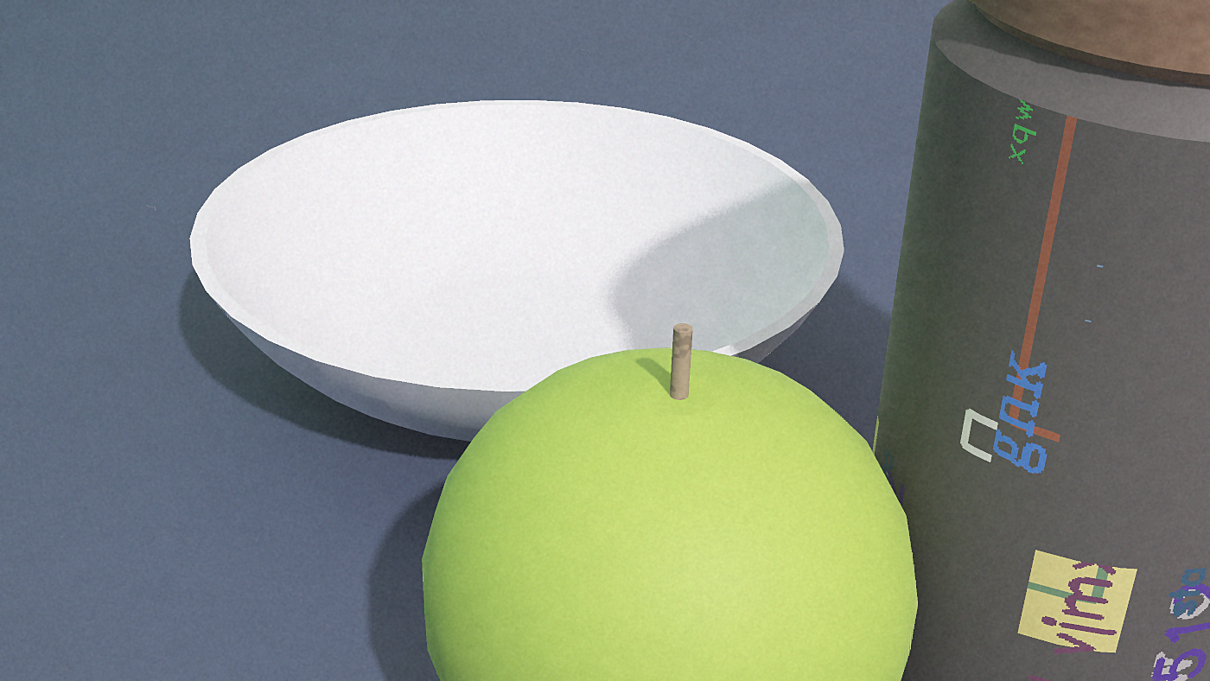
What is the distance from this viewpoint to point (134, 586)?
26.1 cm

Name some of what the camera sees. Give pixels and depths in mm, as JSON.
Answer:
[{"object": "bowl", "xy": [506, 251], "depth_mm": 361}]

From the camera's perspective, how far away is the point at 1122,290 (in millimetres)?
182

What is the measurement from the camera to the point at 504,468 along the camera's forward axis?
7.74 inches

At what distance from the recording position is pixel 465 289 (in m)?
0.348

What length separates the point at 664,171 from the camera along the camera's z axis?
0.360 meters

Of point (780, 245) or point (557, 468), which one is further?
point (780, 245)

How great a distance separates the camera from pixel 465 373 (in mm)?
316

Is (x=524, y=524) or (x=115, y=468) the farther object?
(x=115, y=468)

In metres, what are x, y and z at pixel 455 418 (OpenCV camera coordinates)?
(-0.026, 0.014, 0.267)

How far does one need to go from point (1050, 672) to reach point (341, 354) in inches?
6.47

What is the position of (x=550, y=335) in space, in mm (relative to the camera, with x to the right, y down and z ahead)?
(-12, -1, 331)

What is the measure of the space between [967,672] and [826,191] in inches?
8.25

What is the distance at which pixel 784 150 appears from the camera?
17.01 inches

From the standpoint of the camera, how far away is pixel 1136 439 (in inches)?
7.52

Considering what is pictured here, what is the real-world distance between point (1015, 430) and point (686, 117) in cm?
26.8

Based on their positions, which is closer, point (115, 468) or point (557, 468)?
point (557, 468)

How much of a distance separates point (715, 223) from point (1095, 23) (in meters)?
0.179
